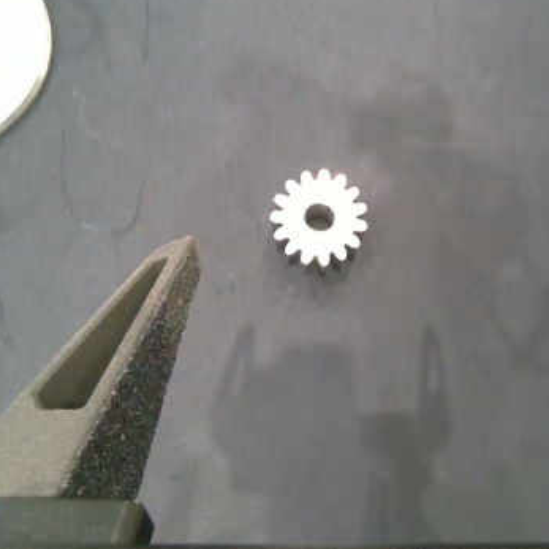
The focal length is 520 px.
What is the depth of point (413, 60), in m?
0.313
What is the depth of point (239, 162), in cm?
29.7
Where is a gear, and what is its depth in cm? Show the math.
Pixel: (318, 212)
Opposite edges: (291, 258), (346, 181)
Size in pixels = sqrt((346 - 291)^2 + (258 - 181)^2) = 95 px
Physical size: about 4.9 cm
Distance from the camera = focal length * physical size / size in pixels = 520 * 4.9 / 95 = 26.8 cm
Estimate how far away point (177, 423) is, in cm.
27.6
